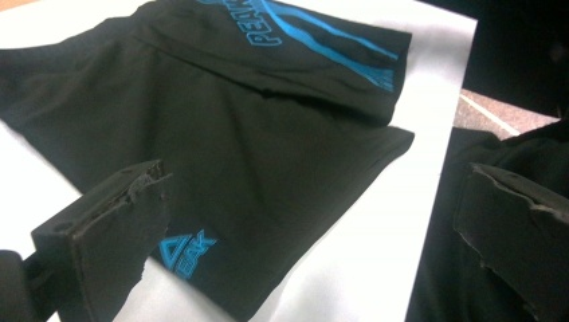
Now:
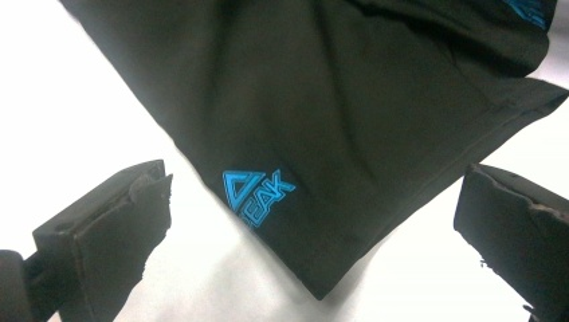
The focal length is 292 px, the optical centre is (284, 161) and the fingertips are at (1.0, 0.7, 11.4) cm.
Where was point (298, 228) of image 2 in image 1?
[220, 272]
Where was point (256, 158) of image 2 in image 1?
[185, 224]
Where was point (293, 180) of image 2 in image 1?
[214, 235]
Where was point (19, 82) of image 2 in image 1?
out of view
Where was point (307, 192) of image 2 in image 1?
[226, 242]
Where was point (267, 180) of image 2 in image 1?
[194, 239]
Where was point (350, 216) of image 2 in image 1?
[263, 255]
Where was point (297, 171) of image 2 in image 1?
[217, 227]
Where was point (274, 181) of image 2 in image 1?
[199, 239]
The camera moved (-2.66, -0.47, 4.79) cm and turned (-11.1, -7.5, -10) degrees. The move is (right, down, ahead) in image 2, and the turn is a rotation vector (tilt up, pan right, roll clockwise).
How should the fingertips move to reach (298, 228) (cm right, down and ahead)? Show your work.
Match in image 1: (220, 272)
Lens distortion: small
Without the rotation = (220, 272) rotated by (11.1, 7.5, 10) degrees = (249, 201)
Parallax in x = 249 - 298 = -49 px
Pixels from centre = 249 - 284 = -35 px
Depth = (focal length × move right - pixels from centre × move ahead) / parallax = (292 × (-2.66) - (-35) × 4.79) / (-49) = (-776.72 - (-167.65)) / (-49) = -609.07 / (-49) = 12.4 cm
Right of the camera = (x - centre x) × depth / focal length = (298 - 284) × 12.4 / 292 = 0.6 cm
Down from the camera = (y - centre y) × depth / focal length = (228 - 161) × 12.4 / 292 = 2.8 cm
Offset = (right, down, depth) - fingertips = (0.6, 2.8, 12.4) - (1.0, 0.7, 11.4) = (-0.4, 2.1, 1.0) cm
Would closing now pinch that exact spot? no
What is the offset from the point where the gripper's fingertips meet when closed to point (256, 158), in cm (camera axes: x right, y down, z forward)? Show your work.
Match in image 1: (185, 224)
Lens distortion: small
Without the rotation = (185, 224) rotated by (11.1, 7.5, 10) degrees = (223, 152)
Parallax in x = 223 - 256 = -33 px
Pixels from centre = 223 - 284 = -61 px
Depth = (focal length × move right - pixels from centre × move ahead) / parallax = (292 × (-2.66) - (-61) × 4.79) / (-33) = (-776.72 - (-292.19)) / (-33) = -484.53 / (-33) = 14.7 cm
Right of the camera = (x - centre x) × depth / focal length = (256 - 284) × 14.7 / 292 = -1.4 cm
Down from the camera = (y - centre y) × depth / focal length = (158 - 161) × 14.7 / 292 = -0.2 cm
Offset = (right, down, depth) - fingertips = (-1.4, -0.2, 14.7) - (1.0, 0.7, 11.4) = (-2.4, -0.9, 3.3) cm
Would closing now pinch that exact spot? no
